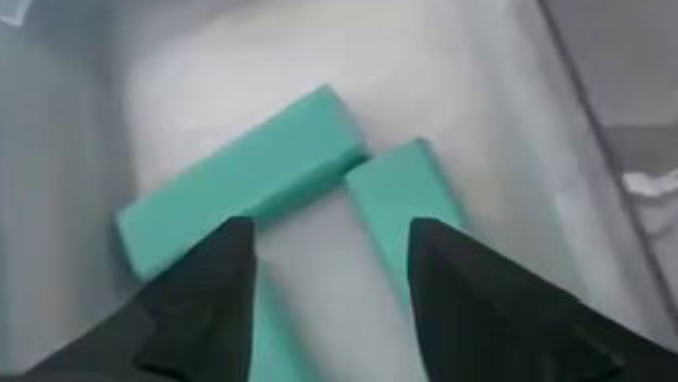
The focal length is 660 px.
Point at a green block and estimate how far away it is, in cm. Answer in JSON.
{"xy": [398, 184], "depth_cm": 17.0}
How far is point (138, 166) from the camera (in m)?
0.219
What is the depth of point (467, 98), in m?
0.185
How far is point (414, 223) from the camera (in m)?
0.103
